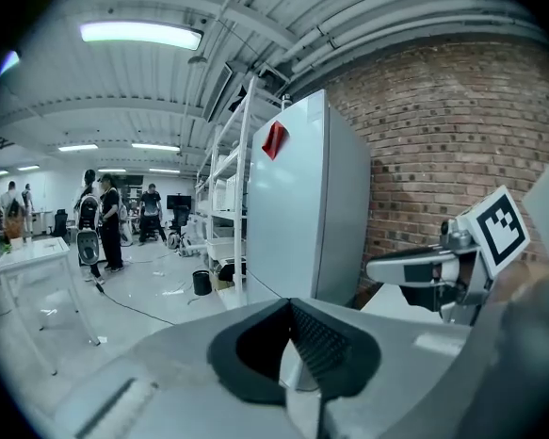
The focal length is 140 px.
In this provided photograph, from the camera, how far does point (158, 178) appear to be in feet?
12.96

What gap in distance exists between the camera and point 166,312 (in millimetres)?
1070

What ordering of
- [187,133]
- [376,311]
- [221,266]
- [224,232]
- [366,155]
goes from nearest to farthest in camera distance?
[376,311] < [366,155] < [221,266] < [224,232] < [187,133]

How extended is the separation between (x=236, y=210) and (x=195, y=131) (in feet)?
10.41

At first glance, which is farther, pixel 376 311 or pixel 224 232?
pixel 224 232

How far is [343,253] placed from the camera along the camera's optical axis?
582 millimetres

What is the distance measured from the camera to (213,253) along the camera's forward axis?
45.56 inches

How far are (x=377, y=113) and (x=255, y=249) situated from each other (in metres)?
1.19

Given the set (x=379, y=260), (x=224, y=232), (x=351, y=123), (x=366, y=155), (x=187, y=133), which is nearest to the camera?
(x=379, y=260)

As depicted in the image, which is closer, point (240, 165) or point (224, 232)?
point (240, 165)

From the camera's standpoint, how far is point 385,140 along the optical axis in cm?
68.2

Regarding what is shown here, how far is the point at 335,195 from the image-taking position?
0.50 meters

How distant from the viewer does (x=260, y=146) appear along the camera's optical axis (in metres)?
0.72

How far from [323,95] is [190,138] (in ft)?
12.48

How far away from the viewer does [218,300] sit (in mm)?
1411

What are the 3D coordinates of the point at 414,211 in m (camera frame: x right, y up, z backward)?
(0.769, 0.054, -0.573)

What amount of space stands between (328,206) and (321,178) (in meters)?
0.10

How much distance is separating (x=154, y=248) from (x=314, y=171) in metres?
3.95

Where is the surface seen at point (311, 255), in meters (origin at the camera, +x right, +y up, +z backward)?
(0.123, -0.122, -0.454)

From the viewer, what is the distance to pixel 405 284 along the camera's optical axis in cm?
10.5

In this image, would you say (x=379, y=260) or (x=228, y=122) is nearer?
(x=379, y=260)

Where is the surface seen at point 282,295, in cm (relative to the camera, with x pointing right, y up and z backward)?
(2.9, -32.9, -56.6)

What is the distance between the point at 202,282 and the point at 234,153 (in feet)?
4.68
